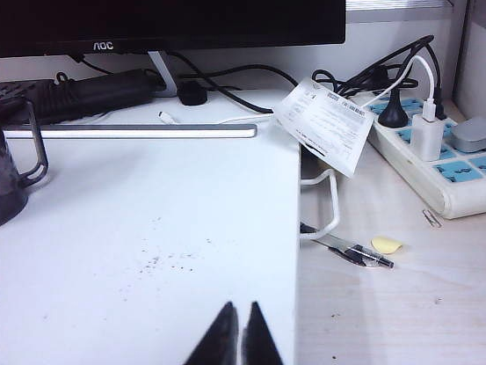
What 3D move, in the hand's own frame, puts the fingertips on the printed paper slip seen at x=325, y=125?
5.2 cm right; 12.4 cm down; 33.2 cm forward

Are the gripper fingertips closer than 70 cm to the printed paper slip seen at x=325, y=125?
yes

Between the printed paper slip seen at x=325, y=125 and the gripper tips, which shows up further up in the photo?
the printed paper slip seen at x=325, y=125

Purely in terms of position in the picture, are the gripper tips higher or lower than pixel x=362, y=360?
higher

